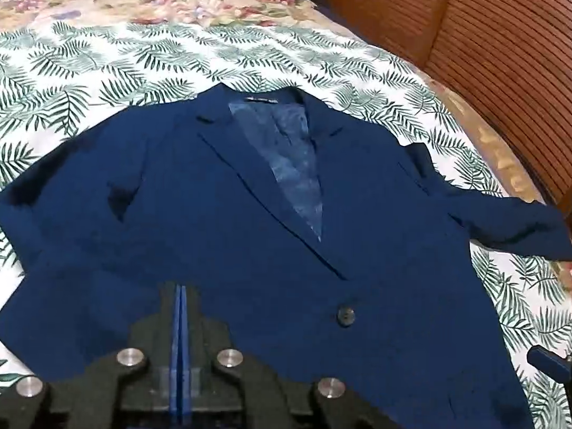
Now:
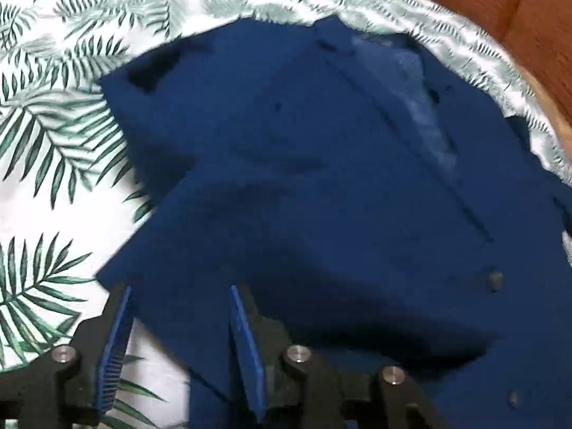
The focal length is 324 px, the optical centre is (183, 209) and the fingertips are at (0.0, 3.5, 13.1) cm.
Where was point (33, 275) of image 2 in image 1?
out of view
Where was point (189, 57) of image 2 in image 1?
[70, 159]
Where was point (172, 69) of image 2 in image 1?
[55, 173]
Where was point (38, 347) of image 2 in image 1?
out of view
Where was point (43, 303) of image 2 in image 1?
out of view
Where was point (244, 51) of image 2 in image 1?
[118, 143]
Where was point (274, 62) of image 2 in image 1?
[144, 149]
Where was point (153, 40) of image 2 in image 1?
[53, 140]
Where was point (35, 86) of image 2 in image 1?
out of view
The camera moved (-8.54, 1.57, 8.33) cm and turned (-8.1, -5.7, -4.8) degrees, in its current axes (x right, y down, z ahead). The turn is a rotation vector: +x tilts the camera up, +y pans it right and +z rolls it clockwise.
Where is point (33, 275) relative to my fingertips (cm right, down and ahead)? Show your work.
In image 1: out of view, so can't triangulate
Depth ≈ 15.5 cm
Right of the camera ≈ -7.9 cm
Down from the camera ≈ 3.5 cm
From the fingertips = (right, down, depth) − fingertips = (-7.9, 3.5, 15.5) − (0.0, 3.5, 13.1) = (-7.9, 0.0, 2.4) cm
Between the fingers? no
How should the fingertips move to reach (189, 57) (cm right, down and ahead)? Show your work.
In image 1: (70, 159)
Lens distortion: too large to triangulate
Depth ≈ 24.5 cm
Right of the camera ≈ 0.5 cm
Down from the camera ≈ -12.4 cm
From the fingertips = (right, down, depth) − fingertips = (0.5, -12.4, 24.5) − (0.0, 3.5, 13.1) = (0.5, -15.9, 11.4) cm
Between the fingers? no
